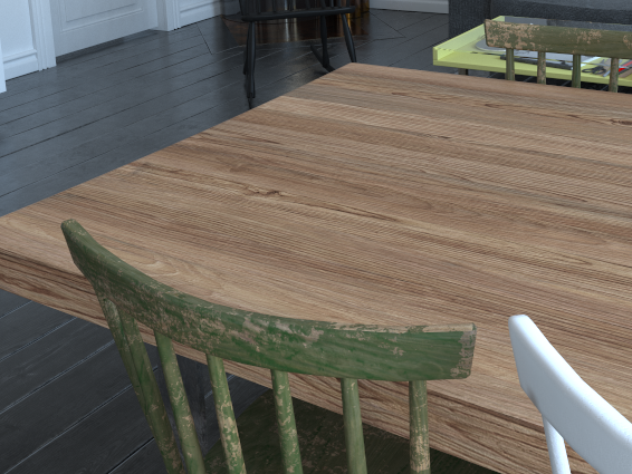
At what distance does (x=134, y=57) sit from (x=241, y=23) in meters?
0.94

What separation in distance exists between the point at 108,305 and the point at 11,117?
346cm

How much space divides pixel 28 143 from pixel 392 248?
118 inches

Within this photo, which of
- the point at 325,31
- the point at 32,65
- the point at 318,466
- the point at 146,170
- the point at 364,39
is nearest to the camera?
the point at 318,466

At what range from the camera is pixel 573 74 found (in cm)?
188

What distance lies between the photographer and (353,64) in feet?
6.73

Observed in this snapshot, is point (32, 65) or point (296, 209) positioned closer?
point (296, 209)

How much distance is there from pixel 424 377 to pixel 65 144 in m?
3.28

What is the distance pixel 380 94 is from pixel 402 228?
2.01 ft

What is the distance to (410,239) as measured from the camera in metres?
1.26

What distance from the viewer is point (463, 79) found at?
6.26 ft

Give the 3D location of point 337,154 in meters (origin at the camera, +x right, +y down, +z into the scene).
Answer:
(0.03, -0.13, 1.56)

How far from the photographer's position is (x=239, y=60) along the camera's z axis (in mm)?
5080

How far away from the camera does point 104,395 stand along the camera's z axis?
2271 millimetres

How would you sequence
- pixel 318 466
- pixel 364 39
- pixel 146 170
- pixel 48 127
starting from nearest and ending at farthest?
pixel 318 466, pixel 146 170, pixel 48 127, pixel 364 39

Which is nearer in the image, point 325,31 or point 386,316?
point 386,316

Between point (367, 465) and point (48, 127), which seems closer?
point (367, 465)

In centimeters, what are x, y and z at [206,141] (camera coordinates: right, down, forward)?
(-18, -16, 164)

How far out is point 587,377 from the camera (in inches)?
38.0

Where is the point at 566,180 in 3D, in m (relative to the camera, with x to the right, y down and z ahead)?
(0.35, -0.08, 1.43)

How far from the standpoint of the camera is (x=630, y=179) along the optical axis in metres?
1.42

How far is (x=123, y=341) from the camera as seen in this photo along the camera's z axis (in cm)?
108

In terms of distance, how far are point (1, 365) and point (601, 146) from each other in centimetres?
152
